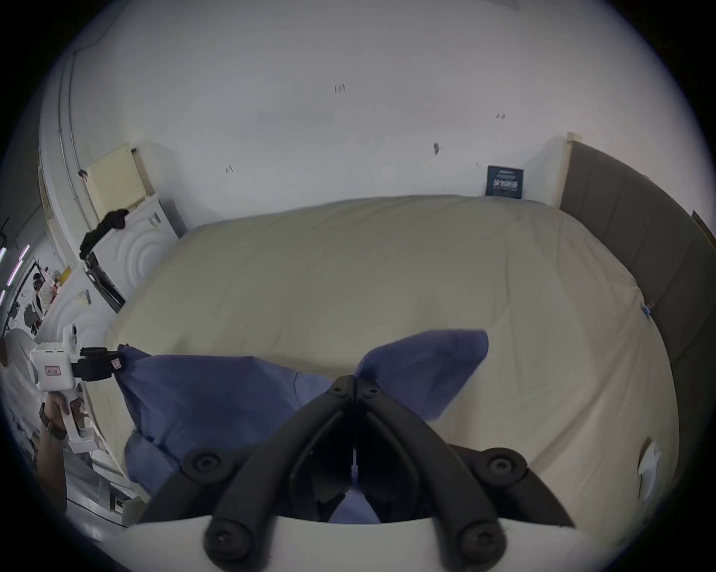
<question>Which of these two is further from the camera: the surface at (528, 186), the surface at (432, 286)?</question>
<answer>surface at (528, 186)</answer>
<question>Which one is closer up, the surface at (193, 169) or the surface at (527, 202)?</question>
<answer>surface at (527, 202)</answer>
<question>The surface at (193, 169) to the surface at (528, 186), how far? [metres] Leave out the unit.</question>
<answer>1.731</answer>
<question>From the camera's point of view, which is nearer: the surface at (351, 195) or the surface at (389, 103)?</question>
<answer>surface at (389, 103)</answer>
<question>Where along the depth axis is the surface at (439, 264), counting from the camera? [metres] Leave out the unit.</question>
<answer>0.449</answer>
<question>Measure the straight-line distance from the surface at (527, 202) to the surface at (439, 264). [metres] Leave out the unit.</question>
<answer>0.627</answer>
